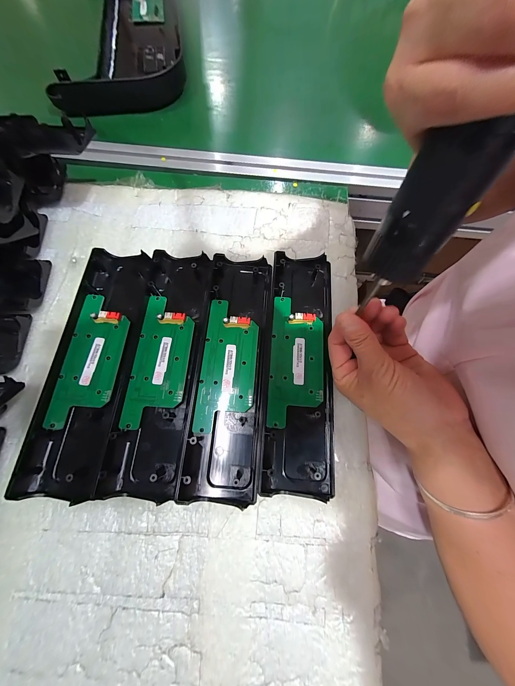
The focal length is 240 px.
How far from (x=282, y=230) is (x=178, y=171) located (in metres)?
0.188

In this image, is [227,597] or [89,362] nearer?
[227,597]

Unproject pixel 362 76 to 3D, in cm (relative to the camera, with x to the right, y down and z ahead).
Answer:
(19.2, -48.8, 43.3)

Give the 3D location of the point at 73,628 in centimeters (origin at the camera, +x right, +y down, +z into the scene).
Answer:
(-14.4, 22.4, 18.6)

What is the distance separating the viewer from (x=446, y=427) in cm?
15.8

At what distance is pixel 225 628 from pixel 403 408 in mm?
220

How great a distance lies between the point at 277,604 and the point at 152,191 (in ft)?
1.544

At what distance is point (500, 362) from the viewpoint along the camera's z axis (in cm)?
14.1

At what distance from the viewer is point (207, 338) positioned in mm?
251

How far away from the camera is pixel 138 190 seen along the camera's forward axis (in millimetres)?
325

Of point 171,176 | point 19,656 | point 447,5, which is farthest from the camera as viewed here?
point 171,176

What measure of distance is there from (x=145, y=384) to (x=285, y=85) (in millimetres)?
573

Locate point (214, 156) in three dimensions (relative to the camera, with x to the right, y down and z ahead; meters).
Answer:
(-0.065, -0.281, 0.357)

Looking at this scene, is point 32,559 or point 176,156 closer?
point 32,559

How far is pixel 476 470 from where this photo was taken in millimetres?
162

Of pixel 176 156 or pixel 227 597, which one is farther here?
pixel 176 156

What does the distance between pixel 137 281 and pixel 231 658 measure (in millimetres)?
350

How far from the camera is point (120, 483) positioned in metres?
0.211

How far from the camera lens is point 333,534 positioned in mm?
206

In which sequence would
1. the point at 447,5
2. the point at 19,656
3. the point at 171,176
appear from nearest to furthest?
the point at 447,5 < the point at 19,656 < the point at 171,176

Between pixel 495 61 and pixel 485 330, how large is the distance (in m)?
0.125

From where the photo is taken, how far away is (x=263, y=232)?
0.307 m

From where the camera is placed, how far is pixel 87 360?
23.9 cm
